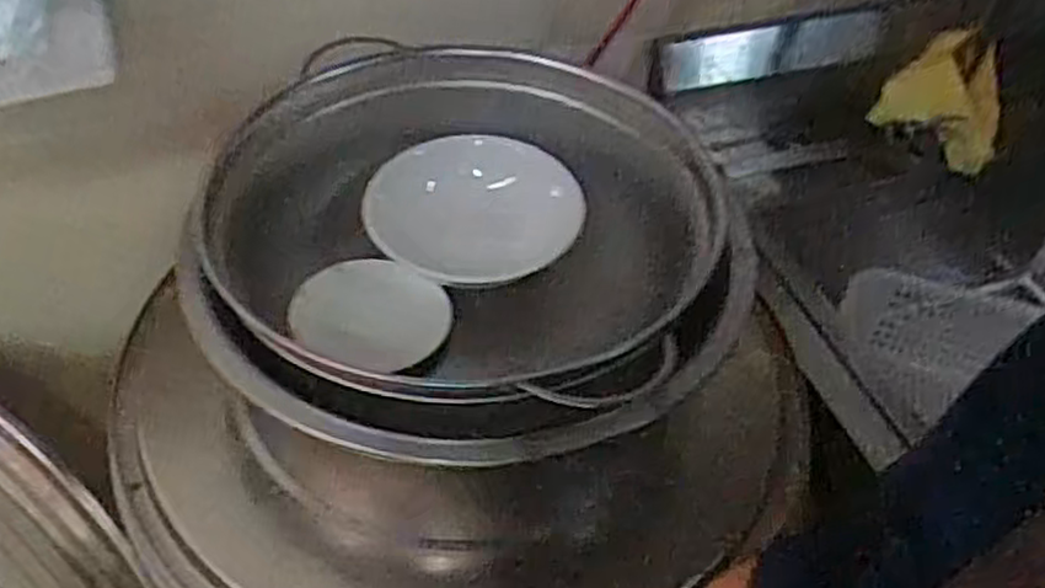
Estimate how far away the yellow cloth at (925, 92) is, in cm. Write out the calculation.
Endpoints: (960, 28), (961, 174)
Actual size: about 14.5 cm
Size in pixels = sqrt((961 - 960)^2 + (174 - 28)^2) = 146 px
Focal length: about 870 px
Distance from the camera = focal length * actual size / size in pixels = 870 * 14.5 / 146 = 86.4 cm
